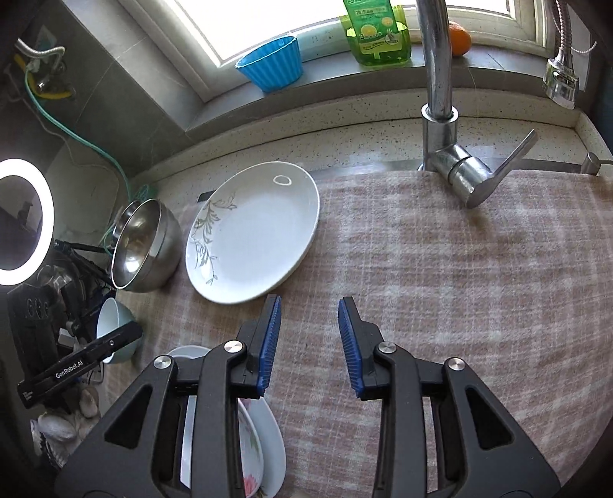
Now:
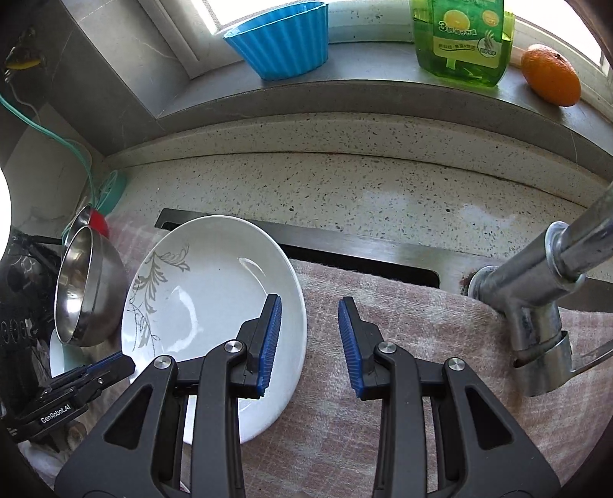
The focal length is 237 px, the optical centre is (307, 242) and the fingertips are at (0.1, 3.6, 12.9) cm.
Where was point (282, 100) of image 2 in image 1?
[279, 102]
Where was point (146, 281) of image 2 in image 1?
[203, 222]
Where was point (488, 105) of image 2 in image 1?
[405, 72]
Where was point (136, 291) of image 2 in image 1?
[196, 229]
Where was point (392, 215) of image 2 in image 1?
[361, 152]
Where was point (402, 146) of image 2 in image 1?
[360, 114]
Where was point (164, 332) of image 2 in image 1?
[220, 252]
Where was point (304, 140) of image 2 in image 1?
[298, 125]
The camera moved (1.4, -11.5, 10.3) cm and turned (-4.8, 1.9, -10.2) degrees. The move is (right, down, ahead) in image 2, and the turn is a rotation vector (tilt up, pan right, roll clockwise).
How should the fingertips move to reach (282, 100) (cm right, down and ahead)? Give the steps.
Match in image 1: (279, 102)
Lens distortion: too large to triangulate
Depth by eye ≈ 21.1 cm
Right of the camera ≈ -2.6 cm
Down from the camera ≈ -14.7 cm
Offset = (right, down, depth) − fingertips = (-2.6, -14.7, 21.1) − (0.1, 3.6, 12.9) = (-2.7, -18.3, 8.2) cm
Between the fingers? no
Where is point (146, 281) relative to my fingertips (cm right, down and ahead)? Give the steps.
Match in image 1: (203, 222)
Lens distortion: too large to triangulate
Depth by eye ≈ 18.7 cm
Right of the camera ≈ -15.5 cm
Down from the camera ≈ 3.8 cm
Offset = (right, down, depth) − fingertips = (-15.5, 3.8, 18.7) − (0.1, 3.6, 12.9) = (-15.6, 0.2, 5.8) cm
Between the fingers? no
